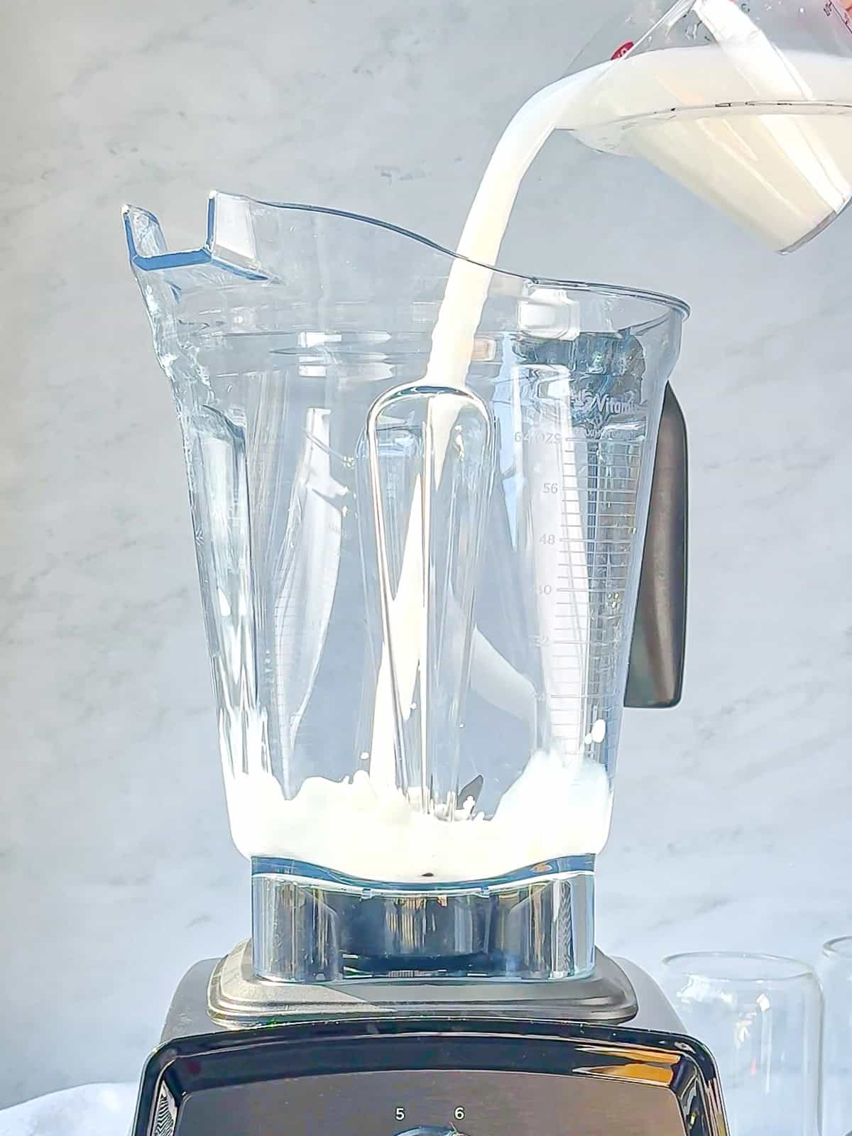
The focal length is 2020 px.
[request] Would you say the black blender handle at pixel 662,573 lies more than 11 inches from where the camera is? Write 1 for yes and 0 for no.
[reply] 1
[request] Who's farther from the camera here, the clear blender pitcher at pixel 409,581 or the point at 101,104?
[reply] point at 101,104
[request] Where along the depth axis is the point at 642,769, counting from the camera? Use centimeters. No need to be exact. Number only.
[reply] 85
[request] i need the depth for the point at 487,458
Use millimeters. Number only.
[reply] 611
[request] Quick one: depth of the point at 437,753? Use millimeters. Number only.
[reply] 613
